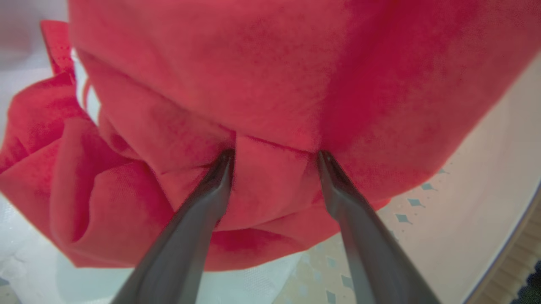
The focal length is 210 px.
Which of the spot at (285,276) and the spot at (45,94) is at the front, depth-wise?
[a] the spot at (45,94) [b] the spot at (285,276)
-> [a] the spot at (45,94)
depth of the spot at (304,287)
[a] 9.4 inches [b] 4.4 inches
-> [a] 9.4 inches
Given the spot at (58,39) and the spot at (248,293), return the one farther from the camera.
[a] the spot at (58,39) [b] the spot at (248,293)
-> [b] the spot at (248,293)
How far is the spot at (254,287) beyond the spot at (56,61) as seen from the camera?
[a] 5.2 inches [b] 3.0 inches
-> [a] 5.2 inches
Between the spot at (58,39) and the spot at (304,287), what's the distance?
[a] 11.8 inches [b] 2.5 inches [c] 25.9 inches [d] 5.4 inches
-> [a] 11.8 inches
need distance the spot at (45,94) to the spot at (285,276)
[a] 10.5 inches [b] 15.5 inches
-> [a] 10.5 inches
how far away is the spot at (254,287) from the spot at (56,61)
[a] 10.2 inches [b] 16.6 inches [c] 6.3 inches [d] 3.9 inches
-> [a] 10.2 inches
